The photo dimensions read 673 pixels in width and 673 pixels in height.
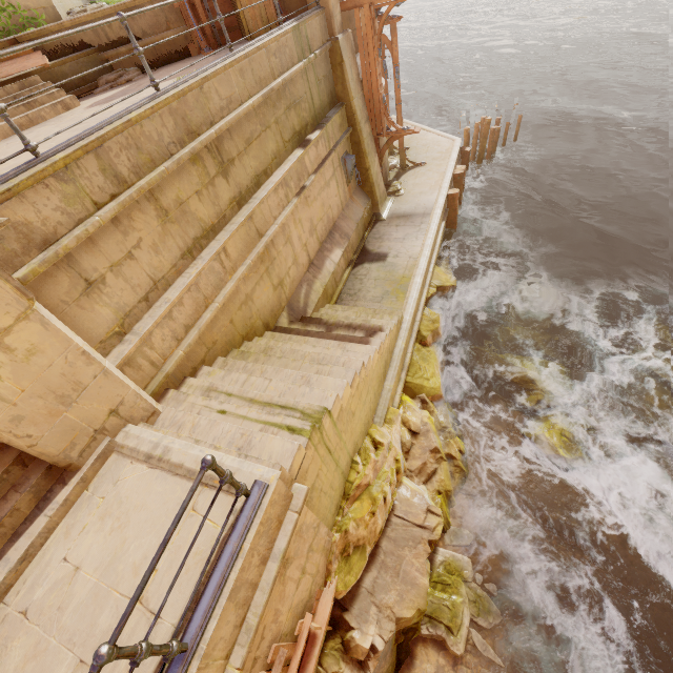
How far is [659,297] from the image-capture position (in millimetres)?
10672

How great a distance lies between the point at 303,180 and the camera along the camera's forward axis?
8.51m

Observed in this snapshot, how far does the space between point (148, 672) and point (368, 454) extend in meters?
4.37

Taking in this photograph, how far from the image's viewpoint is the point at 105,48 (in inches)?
314

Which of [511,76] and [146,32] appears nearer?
[146,32]

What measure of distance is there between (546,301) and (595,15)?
41.9m

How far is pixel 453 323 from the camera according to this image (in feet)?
38.5

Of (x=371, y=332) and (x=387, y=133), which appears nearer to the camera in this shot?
(x=371, y=332)

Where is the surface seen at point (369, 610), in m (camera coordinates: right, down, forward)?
(0.55, 4.54, 5.58)

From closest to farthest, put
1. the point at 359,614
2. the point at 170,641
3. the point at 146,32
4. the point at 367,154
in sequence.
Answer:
1. the point at 170,641
2. the point at 359,614
3. the point at 146,32
4. the point at 367,154

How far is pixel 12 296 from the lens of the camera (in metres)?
3.10

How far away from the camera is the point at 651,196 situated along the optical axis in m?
13.9

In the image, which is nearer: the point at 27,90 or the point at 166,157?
the point at 166,157

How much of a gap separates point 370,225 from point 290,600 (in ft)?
36.1

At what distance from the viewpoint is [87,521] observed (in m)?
3.60

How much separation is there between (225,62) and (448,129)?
21.1 m

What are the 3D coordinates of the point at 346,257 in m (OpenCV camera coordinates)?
(0.32, -2.53, 10.72)

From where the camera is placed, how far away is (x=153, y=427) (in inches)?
173

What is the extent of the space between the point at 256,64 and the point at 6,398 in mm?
7094

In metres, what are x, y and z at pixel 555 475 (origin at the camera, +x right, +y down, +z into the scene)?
(4.87, 3.10, 7.48)

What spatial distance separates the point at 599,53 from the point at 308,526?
38.4 meters

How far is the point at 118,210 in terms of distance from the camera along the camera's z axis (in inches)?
174

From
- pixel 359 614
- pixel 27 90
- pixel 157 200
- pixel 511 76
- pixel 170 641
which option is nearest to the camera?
pixel 170 641
